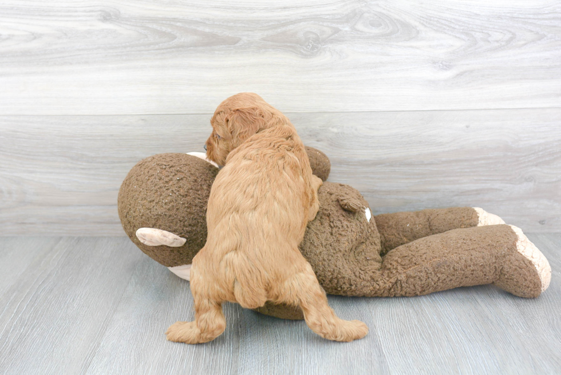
Q: Estimate the distance from the camera to the plush stuffed animal. Round it. Spell it out.
A: eighty centimetres
Q: How much distance separates the camera from the golden puppy at (257, 225)? Round it. Spell it out.
A: sixty-eight centimetres
Q: How far into the scene is the spot at pixel (548, 220), counting from the camera? Round it. Spell it out.
A: one hundred two centimetres
Q: Checking: how far is the golden puppy at (257, 225) from the plush stuffed animal at (338, 236)? Round it. Spell it out.
A: seventeen centimetres
Q: How far from the camera would you say the spot at pixel (256, 287) is? Round it. Spell it out.
A: sixty-eight centimetres
